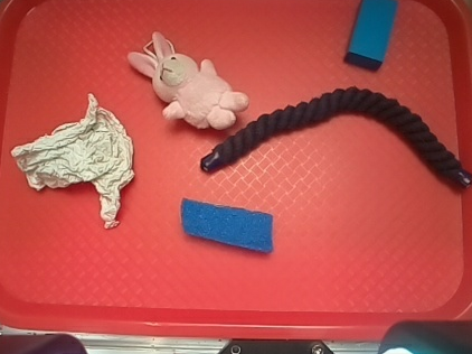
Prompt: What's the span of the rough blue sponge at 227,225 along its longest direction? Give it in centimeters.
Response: ~6.7 cm

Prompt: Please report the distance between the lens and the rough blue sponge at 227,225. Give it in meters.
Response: ~0.270 m

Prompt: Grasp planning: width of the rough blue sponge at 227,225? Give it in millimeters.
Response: ~28 mm

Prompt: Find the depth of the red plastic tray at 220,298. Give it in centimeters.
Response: ~27.8 cm

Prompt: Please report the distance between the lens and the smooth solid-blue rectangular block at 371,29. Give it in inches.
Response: ~11.5 in

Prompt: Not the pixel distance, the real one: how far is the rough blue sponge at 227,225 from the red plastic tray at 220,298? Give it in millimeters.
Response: ~55 mm

